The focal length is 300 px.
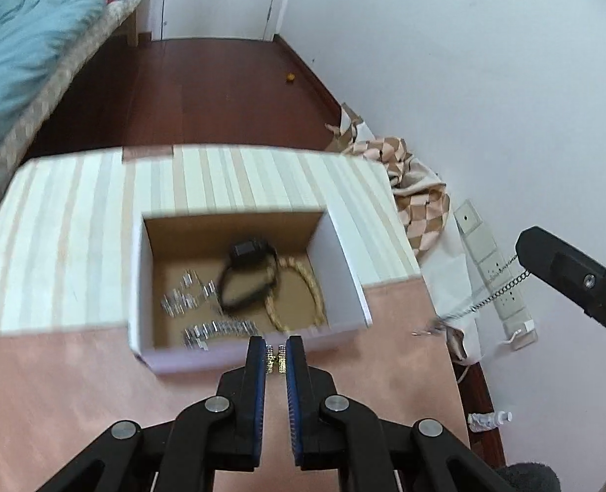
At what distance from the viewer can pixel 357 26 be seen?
112.8 cm

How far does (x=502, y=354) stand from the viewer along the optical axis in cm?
68.7

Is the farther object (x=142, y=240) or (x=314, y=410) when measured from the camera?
(x=142, y=240)

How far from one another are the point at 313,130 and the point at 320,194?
1048 millimetres

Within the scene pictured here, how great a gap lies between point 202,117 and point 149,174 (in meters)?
1.00

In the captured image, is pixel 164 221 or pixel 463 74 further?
pixel 463 74

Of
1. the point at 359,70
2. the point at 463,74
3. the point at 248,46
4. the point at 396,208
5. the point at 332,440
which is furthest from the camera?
the point at 248,46

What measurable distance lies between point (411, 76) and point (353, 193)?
2.603 ft

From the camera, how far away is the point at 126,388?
20.9cm

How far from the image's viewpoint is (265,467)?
206 mm

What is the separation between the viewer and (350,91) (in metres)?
1.31

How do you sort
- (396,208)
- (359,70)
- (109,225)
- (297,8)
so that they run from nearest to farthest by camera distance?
(109,225), (396,208), (359,70), (297,8)

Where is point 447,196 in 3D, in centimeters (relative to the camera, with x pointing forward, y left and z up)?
(76.6, -40.1, 14.0)

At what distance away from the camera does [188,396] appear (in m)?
0.22

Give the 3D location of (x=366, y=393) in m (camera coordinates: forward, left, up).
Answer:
(0.271, -0.066, -0.145)

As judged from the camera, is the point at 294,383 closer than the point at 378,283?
Yes

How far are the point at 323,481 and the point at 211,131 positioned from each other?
4.026 feet

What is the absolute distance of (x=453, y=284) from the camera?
752 mm

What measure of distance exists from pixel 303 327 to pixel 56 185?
36.8 centimetres

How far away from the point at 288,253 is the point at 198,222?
0.367 feet

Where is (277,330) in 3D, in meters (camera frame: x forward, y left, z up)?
(0.283, 0.024, -0.081)

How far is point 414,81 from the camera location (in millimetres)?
916

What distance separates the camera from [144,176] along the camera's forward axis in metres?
0.35
